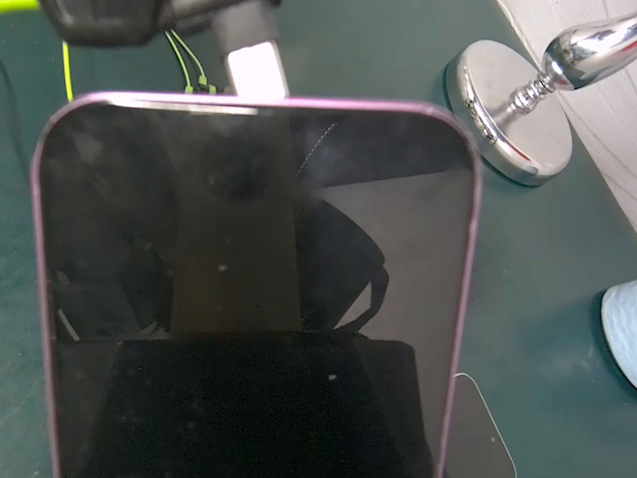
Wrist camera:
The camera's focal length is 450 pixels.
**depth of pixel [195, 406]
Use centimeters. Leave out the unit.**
8

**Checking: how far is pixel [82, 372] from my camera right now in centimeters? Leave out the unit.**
7

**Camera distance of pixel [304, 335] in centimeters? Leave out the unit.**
9

